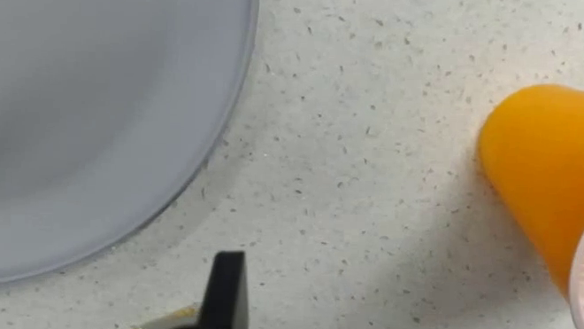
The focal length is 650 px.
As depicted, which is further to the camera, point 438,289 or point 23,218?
point 438,289

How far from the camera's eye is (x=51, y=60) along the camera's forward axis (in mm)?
271

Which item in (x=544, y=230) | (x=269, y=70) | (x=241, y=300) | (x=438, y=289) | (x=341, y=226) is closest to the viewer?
(x=241, y=300)

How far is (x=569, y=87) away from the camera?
30.9 centimetres

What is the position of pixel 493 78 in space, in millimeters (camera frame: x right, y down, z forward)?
(94, -40, 303)

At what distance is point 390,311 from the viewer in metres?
0.344

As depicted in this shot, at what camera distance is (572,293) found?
205 mm

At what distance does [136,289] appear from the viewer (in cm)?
31.9

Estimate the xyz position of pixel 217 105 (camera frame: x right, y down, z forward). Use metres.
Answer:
(-0.032, -0.025, 0.280)

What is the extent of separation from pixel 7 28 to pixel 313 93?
0.425 ft

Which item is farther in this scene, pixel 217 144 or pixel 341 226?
pixel 341 226

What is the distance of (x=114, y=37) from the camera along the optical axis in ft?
0.887

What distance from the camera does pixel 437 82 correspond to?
30.0 centimetres

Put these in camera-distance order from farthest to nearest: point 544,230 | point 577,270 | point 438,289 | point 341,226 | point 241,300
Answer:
point 438,289 > point 341,226 > point 544,230 > point 577,270 > point 241,300

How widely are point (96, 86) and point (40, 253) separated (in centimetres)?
8.1

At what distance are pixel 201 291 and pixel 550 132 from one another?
18.0cm

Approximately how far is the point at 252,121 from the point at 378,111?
2.30 inches

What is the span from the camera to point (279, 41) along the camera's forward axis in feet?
0.931

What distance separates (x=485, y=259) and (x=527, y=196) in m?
0.099

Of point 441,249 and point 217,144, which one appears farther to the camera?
point 441,249

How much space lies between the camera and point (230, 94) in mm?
277

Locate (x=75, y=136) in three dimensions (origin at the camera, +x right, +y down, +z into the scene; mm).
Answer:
(-94, -12, 283)

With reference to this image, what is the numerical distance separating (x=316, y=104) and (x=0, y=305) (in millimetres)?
181
